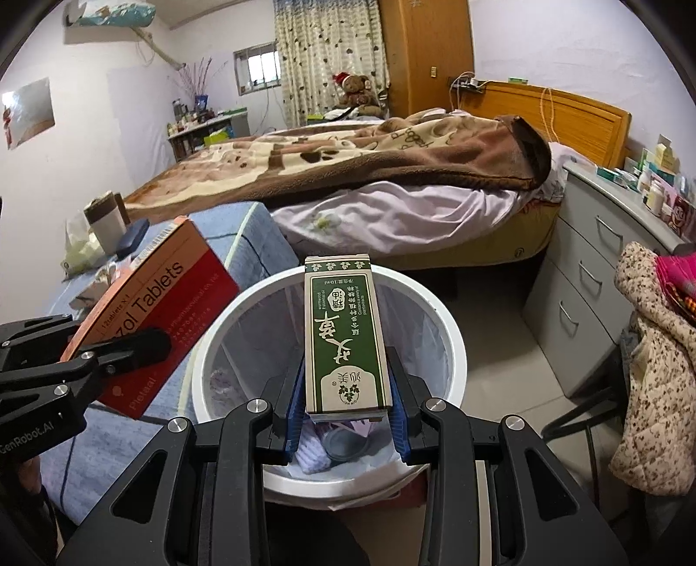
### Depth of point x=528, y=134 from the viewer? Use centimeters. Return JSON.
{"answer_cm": 48.2}

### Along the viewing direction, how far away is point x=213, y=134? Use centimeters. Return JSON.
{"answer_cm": 196.1}

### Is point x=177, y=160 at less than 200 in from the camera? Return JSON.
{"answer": true}

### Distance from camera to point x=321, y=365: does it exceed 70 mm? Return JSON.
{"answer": true}

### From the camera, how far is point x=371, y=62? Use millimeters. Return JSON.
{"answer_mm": 1864}

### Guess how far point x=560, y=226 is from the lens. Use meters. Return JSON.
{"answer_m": 0.557}

